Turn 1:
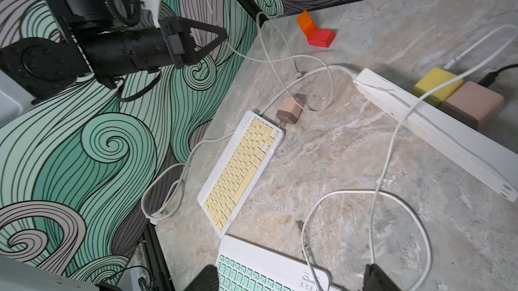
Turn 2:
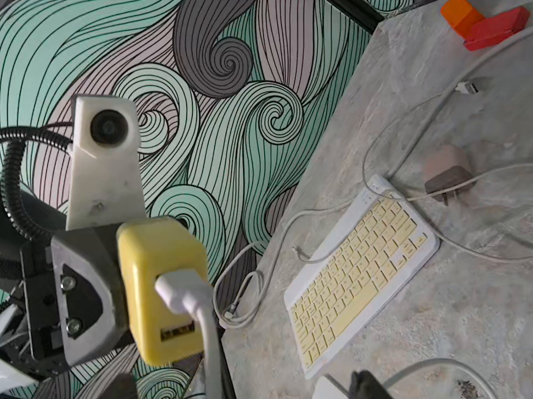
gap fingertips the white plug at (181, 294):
3.3cm.
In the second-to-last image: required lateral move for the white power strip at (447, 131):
Right.
